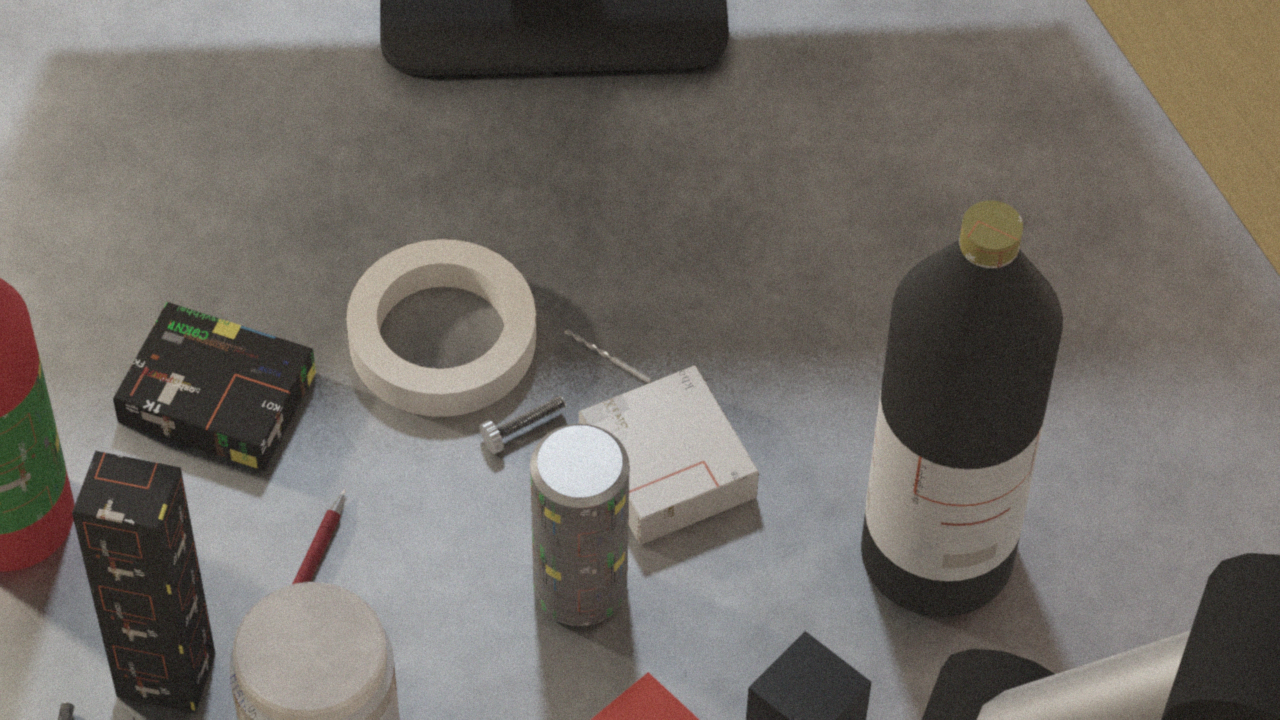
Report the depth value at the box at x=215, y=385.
About 1.93 m
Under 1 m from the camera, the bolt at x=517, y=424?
No
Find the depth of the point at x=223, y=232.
About 2.02 m
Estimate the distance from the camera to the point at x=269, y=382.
About 1.93 m
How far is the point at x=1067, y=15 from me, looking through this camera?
About 2.13 m
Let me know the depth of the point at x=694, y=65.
About 2.10 m
